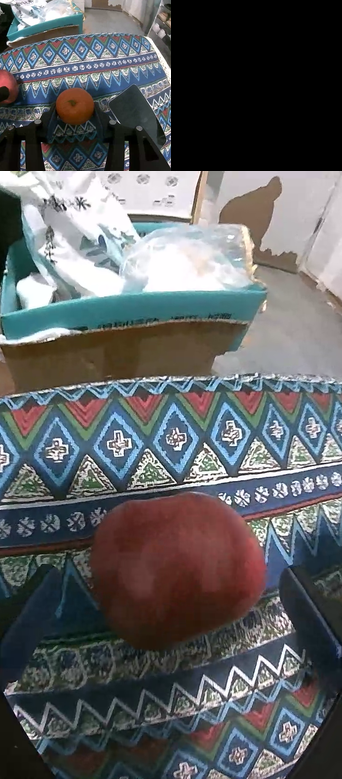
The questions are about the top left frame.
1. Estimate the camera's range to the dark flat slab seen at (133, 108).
150 mm
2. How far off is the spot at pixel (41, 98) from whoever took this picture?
157 mm
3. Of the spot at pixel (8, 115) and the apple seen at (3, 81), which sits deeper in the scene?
the spot at pixel (8, 115)
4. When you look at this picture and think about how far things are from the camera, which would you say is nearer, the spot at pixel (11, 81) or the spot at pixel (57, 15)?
the spot at pixel (11, 81)
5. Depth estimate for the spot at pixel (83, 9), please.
745 mm
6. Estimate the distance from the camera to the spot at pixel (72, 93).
98 mm
